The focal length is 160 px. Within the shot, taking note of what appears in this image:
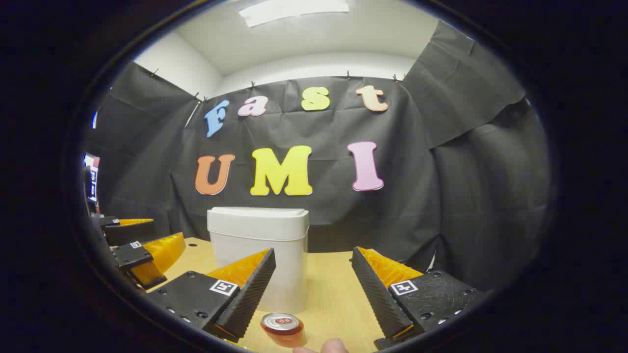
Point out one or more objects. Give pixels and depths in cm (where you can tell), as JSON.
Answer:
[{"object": "table", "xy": [333, 294], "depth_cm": 35.6}, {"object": "pop can", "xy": [282, 328]}, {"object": "garbage bin", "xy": [258, 246], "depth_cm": 24.3}]

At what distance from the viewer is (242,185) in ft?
2.75

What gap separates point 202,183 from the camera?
85.5 centimetres

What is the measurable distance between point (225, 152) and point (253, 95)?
1.850 feet

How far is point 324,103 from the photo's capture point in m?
0.91

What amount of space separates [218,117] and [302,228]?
4.017ft

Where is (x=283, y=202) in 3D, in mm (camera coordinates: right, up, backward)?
(-169, -116, -807)

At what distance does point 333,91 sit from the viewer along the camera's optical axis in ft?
3.00

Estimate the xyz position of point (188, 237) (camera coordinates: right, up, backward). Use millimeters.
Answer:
(-920, -439, -776)

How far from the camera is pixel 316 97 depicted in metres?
0.92

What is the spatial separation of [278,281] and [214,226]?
0.565ft

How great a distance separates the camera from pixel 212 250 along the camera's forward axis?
627 mm

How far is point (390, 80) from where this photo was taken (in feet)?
2.74

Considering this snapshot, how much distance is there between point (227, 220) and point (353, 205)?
2.055 feet

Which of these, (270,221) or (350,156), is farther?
(350,156)

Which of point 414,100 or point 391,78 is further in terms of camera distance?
point 391,78

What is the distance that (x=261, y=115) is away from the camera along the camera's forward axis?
0.92 meters

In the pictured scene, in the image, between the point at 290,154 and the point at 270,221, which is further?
the point at 290,154
